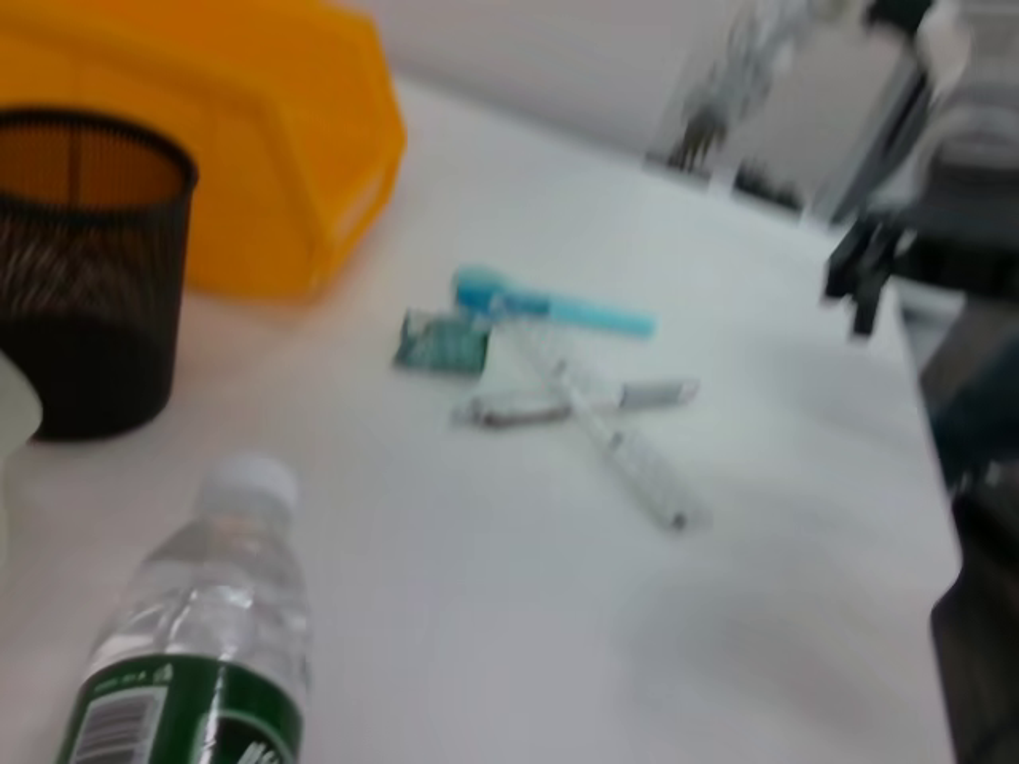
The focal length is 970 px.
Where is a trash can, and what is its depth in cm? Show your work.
Pixel: (97, 190)
Edge pixels: (98, 115), (98, 436)
Size in the image = 436 - 115 = 321 px
Real size: about 12.2 cm
Distance from the camera = focal length * real size / size in the image = 970 * 12.2 / 321 = 36.9 cm
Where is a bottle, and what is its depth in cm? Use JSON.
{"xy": [196, 677], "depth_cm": 24.0}
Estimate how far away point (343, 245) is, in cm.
48.2
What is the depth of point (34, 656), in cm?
29.8
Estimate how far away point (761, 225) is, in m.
0.759
